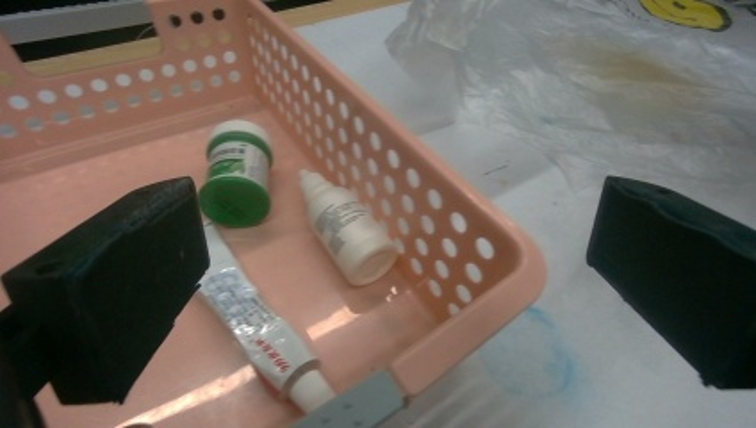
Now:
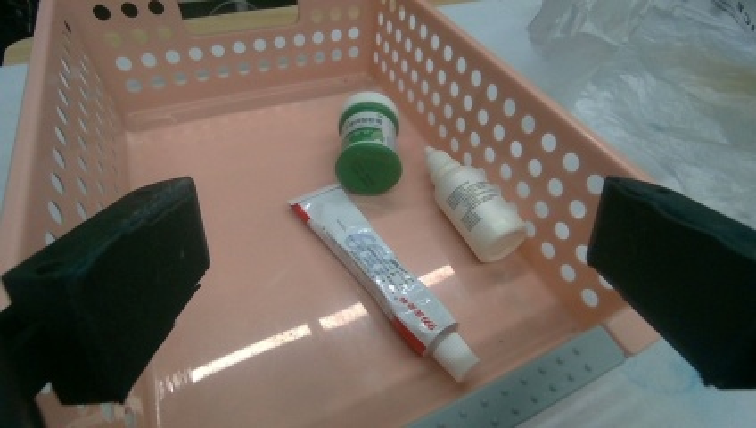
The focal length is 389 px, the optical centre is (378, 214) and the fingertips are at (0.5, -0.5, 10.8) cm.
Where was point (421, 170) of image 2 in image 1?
[302, 193]
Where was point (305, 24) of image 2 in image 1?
[172, 53]
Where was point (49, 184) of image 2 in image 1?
out of view
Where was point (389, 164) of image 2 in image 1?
[254, 195]
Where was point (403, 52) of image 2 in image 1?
[275, 74]
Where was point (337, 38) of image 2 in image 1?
[212, 64]
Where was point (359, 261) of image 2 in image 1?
[215, 305]
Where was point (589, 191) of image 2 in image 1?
[431, 206]
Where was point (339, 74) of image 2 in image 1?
[224, 99]
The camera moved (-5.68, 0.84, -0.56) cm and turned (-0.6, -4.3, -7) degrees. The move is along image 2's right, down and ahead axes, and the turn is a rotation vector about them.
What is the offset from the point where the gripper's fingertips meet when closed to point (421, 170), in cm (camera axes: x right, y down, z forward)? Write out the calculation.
Same point in image 1: (302, 193)
Lens distortion: small
Corrected for the turn = (302, 193) rotated by (0.6, 4.3, 7) degrees = (335, 182)
Disparity in x = 335 - 421 = -86 px
Pixels from centre = 335 - 378 = -43 px
Depth = (focal length * move right - pixels from centre * move ahead) / disparity = (389 * (-5.68) - (-43) * (-0.56)) / (-86) = (-2209.52 - 24.08) / (-86) = -2233.6 / (-86) = 26.0 cm
Right of the camera = (x - centre x) * depth / focal length = (421 - 378) * 26.0 / 389 = 2.9 cm
Down from the camera = (y - centre y) * depth / focal length = (170 - 214) * 26.0 / 389 = -2.9 cm
Offset = (right, down, depth) - fingertips = (2.9, -2.9, 26.0) - (0.5, -0.5, 10.8) = (2.4, -2.4, 15.2) cm
Is that point where the fingertips would close? no
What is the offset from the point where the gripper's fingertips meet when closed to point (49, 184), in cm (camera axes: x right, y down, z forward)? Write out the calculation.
Same point in image 1: out of view, so can't triangulate
Estimated depth ~ 12.2 cm
Right of the camera ~ -10.5 cm
Down from the camera ~ -1.0 cm
Offset = (right, down, depth) - fingertips = (-10.5, -1.0, 12.2) - (0.5, -0.5, 10.8) = (-11.0, -0.5, 1.4) cm
Is that point where the fingertips would close? no
